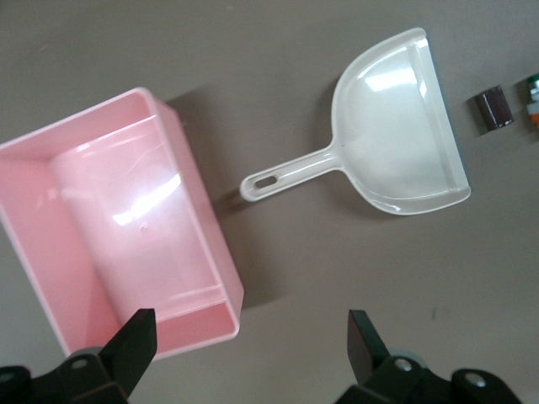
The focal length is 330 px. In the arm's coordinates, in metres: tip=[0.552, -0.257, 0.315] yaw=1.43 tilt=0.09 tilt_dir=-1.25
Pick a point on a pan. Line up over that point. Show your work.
Pan: pixel (393, 146)
Going straight down, the gripper lands at: (282, 220)
Offset right in the image ≈ 0.157 m
Offset up in the image ≈ 0.103 m
Image right, in the arm's axes = (cos(yaw), sin(yaw)) = (cos(1.43), sin(1.43)) = (0.140, 0.990)
Image up, in the arm's axes = (-sin(yaw), cos(yaw)) = (-0.990, 0.140)
Move = offset right × image right + offset up × image up = 0.157 × (0.140, 0.990) + 0.103 × (-0.990, 0.140) = (-0.080, 0.170) m
Goal = tip + move = (0.552, -0.257) + (-0.080, 0.170) = (0.472, -0.087) m
Length of the move = √((-0.080)² + 0.170²) = 0.188 m
Already lined up (within 0.02 m)? 0.188 ≥ 0.02, so no
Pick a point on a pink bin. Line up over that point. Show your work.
Pink bin: pixel (111, 223)
Going straight down, the gripper lands at: (282, 220)
Offset right in the image ≈ -0.266 m
Offset up in the image ≈ -0.005 m
Image right, in the arm's axes = (cos(yaw), sin(yaw)) = (cos(1.43), sin(1.43)) = (0.140, 0.990)
Image up, in the arm's axes = (-sin(yaw), cos(yaw)) = (-0.990, 0.140)
Move = offset right × image right + offset up × image up = -0.266 × (0.140, 0.990) + (-0.005) × (-0.990, 0.140) = (-0.032, -0.264) m
Goal = tip + move = (0.552, -0.257) + (-0.032, -0.264) = (0.520, -0.521) m
Length of the move = √((-0.032)² + (-0.264)²) = 0.266 m
Already lined up (within 0.02 m)? 0.266 ≥ 0.02, so no
